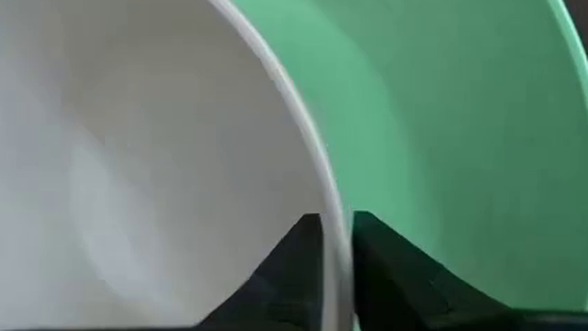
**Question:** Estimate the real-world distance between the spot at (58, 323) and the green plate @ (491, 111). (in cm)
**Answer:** Roughly 15.8 cm.

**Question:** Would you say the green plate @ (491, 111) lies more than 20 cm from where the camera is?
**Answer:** No.

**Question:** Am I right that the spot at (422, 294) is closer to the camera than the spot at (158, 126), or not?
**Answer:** Yes.

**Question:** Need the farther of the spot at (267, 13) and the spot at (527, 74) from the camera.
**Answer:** The spot at (267, 13).

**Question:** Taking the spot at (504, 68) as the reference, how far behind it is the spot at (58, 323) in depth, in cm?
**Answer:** Roughly 3.7 cm.

